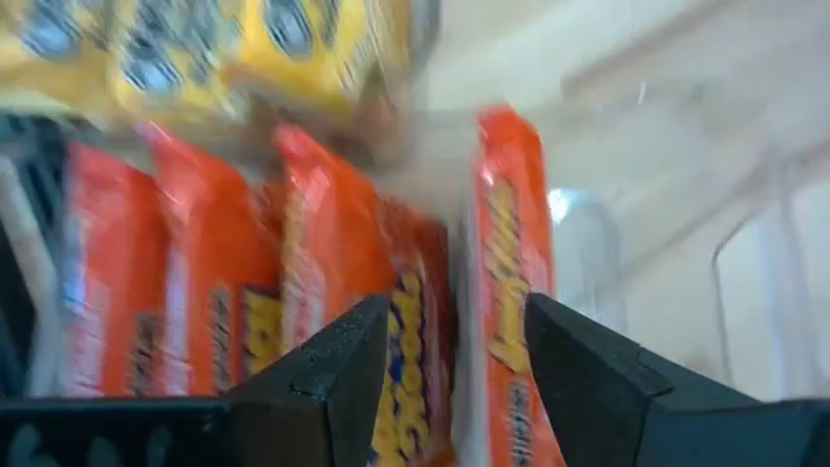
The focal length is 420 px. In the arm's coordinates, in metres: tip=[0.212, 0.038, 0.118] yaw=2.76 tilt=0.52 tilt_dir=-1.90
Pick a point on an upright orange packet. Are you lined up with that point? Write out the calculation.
Upright orange packet: pixel (510, 222)
Where the gripper would land: (446, 310)
Offset right in the picture ~ 0.021 m
Offset up in the picture ~ 0.031 m
Picture right, in the arm's axes = (cos(yaw), sin(yaw)) = (cos(2.76), sin(2.76)) = (-0.928, 0.372)
Picture up, in the arm's axes = (-sin(yaw), cos(yaw)) = (-0.372, -0.928)
Move = offset right * picture right + offset up * picture up = 0.021 * (-0.928, 0.372) + 0.031 * (-0.372, -0.928) = (-0.031, -0.021) m
Target = tip + move = (0.212, 0.038) + (-0.031, -0.021) = (0.181, 0.017) m
Length of the move = sqrt((-0.031)**2 + (-0.021)**2) = 0.037 m
Lined up (within 0.02 m)? 0.037 >= 0.02, so no
